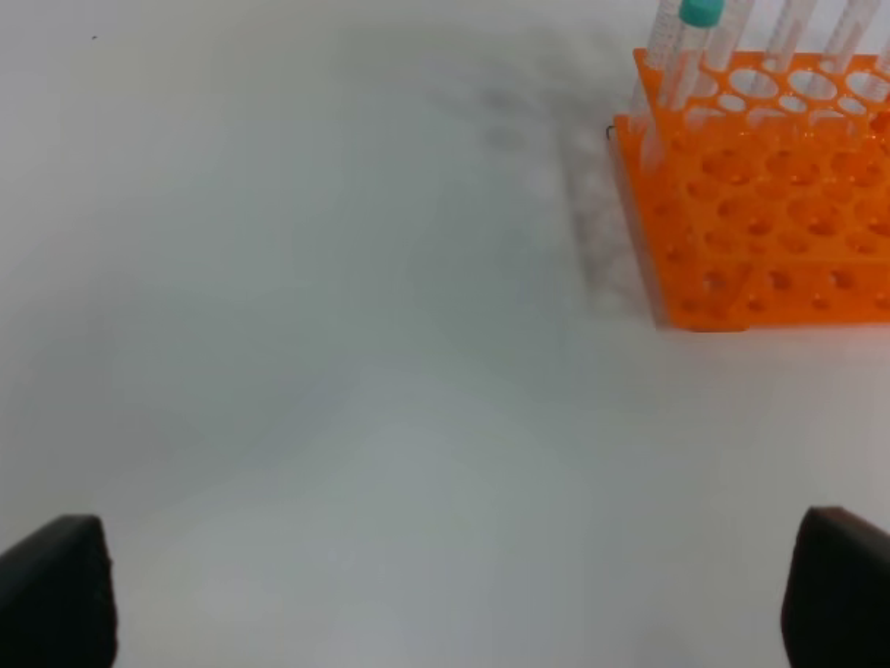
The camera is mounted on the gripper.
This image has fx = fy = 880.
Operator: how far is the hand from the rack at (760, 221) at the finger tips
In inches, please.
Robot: 14.2 in
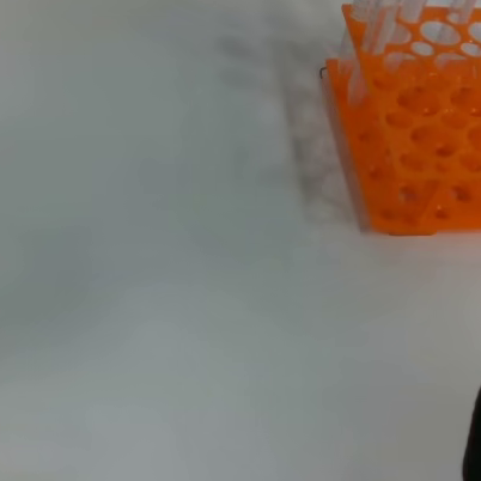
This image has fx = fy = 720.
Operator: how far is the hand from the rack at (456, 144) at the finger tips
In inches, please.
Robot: 13.9 in
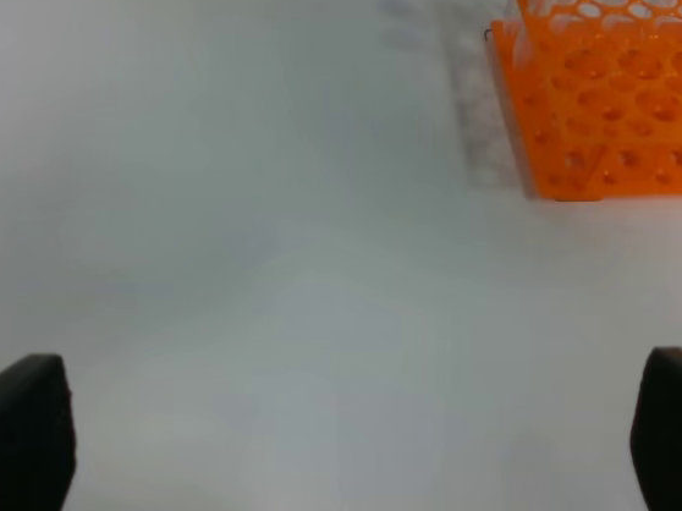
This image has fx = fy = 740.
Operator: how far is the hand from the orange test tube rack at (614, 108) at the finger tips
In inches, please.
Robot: 13.9 in
